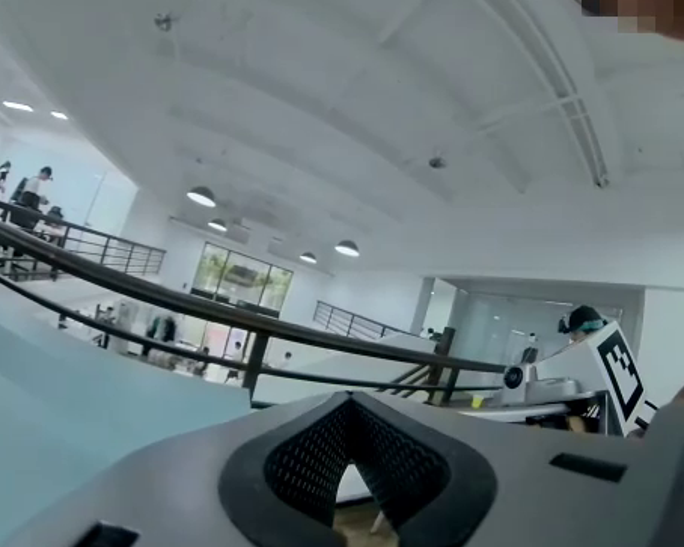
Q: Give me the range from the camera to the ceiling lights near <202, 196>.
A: The camera sees the ceiling lights near <202, 196> at a depth of 3.64 m.
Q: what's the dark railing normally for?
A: Keeping people from falling off the edge
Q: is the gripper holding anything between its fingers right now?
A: No, it's empty
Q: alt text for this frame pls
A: Tilted wide-angle view from a gripper in a white, high-ceilinged building with dark railings and people in the background.
